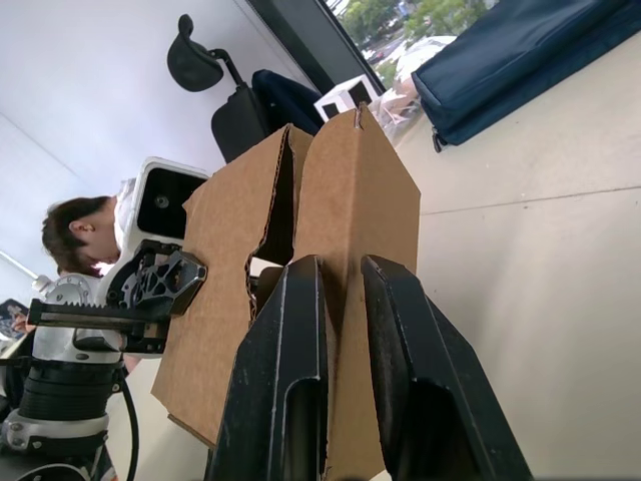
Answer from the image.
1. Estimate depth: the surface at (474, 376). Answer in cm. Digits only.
6
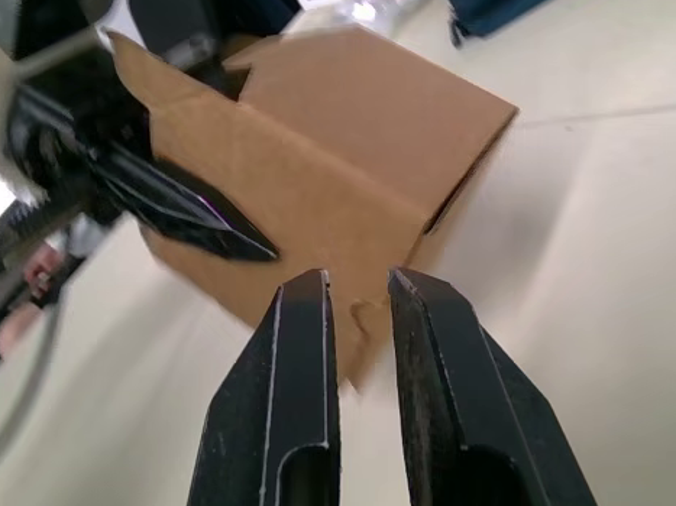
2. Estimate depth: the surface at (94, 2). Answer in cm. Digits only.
18
